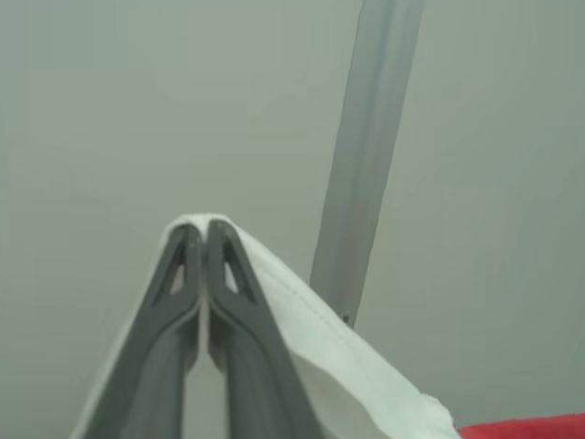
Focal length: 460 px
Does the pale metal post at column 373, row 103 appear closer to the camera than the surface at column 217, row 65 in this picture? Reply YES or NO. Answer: NO.
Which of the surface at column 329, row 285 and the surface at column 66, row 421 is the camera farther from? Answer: The surface at column 329, row 285.
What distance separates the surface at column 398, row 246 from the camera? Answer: 54.0cm.
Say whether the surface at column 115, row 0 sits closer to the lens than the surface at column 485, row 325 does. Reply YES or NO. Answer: YES.
